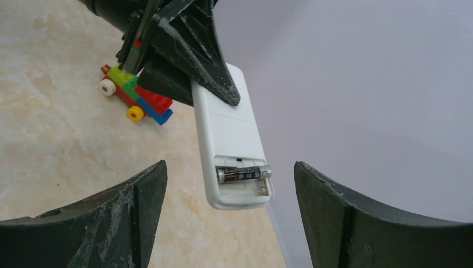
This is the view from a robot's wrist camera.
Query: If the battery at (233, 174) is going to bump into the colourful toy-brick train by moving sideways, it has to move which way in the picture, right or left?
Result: Left.
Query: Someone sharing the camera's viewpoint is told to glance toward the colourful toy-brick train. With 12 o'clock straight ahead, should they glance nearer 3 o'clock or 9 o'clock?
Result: 9 o'clock.
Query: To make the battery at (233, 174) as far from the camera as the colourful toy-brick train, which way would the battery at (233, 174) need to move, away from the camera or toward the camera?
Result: Away from the camera.
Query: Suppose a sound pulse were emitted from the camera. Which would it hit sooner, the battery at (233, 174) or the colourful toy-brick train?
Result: The battery.
